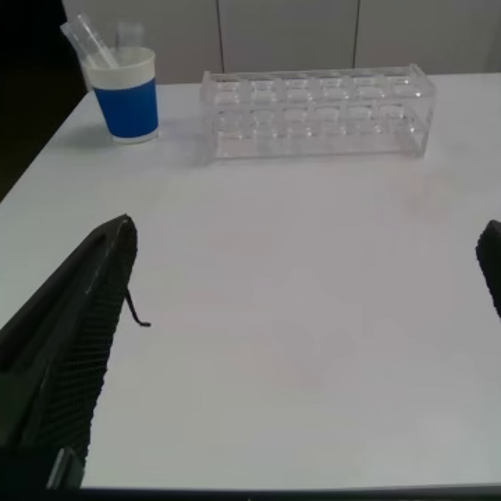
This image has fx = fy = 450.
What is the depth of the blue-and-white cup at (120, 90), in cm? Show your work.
Physical size ~ 10.4 cm
Endpoints: (118, 51), (124, 142)
Apparent size = sqrt((124 - 118)**2 + (142 - 51)**2) = 91 px
Depth = focal length * physical size / apparent size = 450 * 10.4 / 91 = 51.4 cm
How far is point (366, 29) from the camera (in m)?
1.304
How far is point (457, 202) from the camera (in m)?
0.419
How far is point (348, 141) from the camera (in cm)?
48.6
